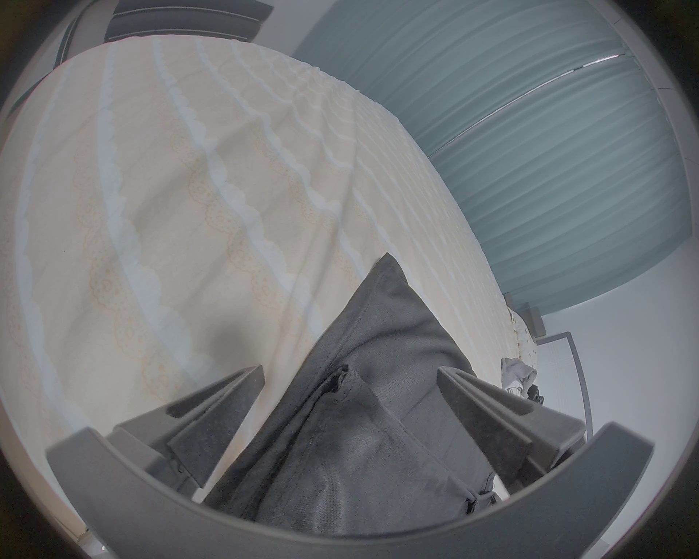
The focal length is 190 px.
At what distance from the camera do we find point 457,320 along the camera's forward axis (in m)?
0.32

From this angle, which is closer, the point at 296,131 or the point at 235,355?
the point at 235,355

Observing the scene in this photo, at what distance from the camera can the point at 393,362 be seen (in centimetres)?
15.8

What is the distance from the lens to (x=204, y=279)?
0.09 meters

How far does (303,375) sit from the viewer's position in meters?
0.11

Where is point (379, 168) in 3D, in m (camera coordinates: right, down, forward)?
(0.061, -0.215, 0.329)

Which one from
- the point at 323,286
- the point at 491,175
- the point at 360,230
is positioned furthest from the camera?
the point at 491,175

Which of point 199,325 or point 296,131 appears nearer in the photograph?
point 199,325

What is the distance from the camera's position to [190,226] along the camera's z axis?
0.09 metres

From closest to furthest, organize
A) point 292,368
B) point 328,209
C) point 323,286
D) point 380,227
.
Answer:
1. point 292,368
2. point 323,286
3. point 328,209
4. point 380,227

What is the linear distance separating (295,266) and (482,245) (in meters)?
1.68

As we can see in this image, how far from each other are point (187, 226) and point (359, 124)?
472 millimetres

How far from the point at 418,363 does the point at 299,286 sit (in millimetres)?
146

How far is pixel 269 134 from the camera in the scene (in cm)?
16.2

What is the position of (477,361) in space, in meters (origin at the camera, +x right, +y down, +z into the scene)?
(0.278, 0.176, 0.335)

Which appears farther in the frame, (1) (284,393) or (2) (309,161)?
(2) (309,161)

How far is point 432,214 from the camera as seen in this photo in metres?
0.46

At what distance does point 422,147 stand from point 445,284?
1.35 metres

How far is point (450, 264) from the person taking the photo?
0.40m

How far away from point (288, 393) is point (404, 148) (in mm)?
773

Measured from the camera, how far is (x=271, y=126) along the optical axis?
0.17 meters

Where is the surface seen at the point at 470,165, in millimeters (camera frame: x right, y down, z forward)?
(881, -822, 1080)

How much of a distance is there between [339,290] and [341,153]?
0.21 metres
